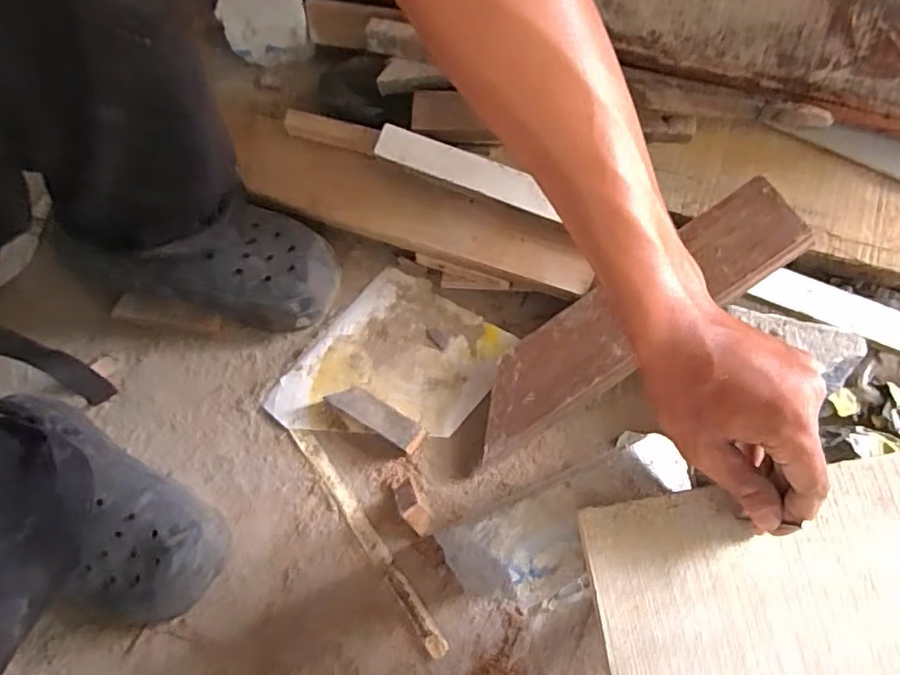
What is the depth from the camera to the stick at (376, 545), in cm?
54.5
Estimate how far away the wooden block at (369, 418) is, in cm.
56.7
